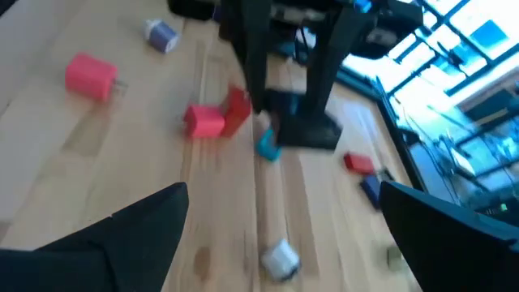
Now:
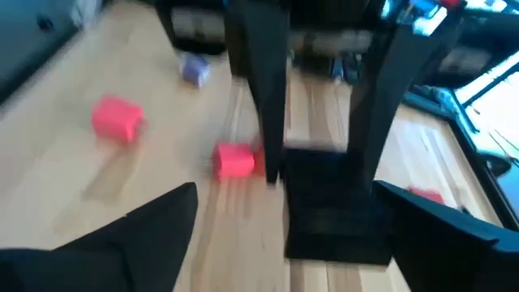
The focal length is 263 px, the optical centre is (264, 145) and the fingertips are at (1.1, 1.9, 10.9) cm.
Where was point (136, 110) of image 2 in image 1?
[111, 70]
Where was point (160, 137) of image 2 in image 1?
[133, 98]
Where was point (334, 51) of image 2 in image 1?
[299, 20]
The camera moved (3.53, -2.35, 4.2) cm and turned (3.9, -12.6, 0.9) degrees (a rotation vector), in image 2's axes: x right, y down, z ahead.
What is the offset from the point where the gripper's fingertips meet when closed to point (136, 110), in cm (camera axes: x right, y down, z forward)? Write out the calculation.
In image 1: (111, 70)
Lens distortion: small
Without the rotation = (111, 70) rotated by (-3.9, 12.6, -0.9) degrees = (181, 97)
Disparity in x = 181 − 136 = 45 px
Pixels from centre = 181 − 264 = -83 px
Depth = (focal length × move right − pixels from centre × move ahead) / disparity = (263 × 3.53 − (-83) × 4.2) / 45 = (928.39 − (-348.6)) / 45 = 1276.99 / 45 = 28.4 cm
Right of the camera ≈ -14.0 cm
Down from the camera ≈ -3.8 cm
From the fingertips = (right, down, depth) − fingertips = (-14.0, -3.8, 28.4) − (1.1, 1.9, 10.9) = (-15.1, -5.7, 17.5) cm
Would the fingertips close on that exact spot? no
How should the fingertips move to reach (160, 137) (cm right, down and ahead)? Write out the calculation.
In image 1: (133, 98)
Lens distortion: small
Without the rotation = (133, 98) rotated by (-3.9, 12.6, -0.9) degrees = (199, 121)
Disparity in x = 199 − 160 = 39 px
Pixels from centre = 199 − 264 = -65 px
Depth = (focal length × move right − pixels from centre × move ahead) / disparity = (263 × 3.53 − (-65) × 4.2) / 39 = (928.39 − (-273)) / 39 = 1201.39 / 39 = 30.8 cm
Right of the camera = (x − centre x) × depth / focal length = (160 − 264) × 30.8 / 263 = -12.2 cm
Down from the camera = (y − centre y) × depth / focal length = (137 − 145) × 30.8 / 263 = -0.9 cm
From the fingertips = (right, down, depth) − fingertips = (-12.2, -0.9, 30.8) − (1.1, 1.9, 10.9) = (-13.3, -2.8, 19.9) cm
Would the fingertips close on that exact spot? no
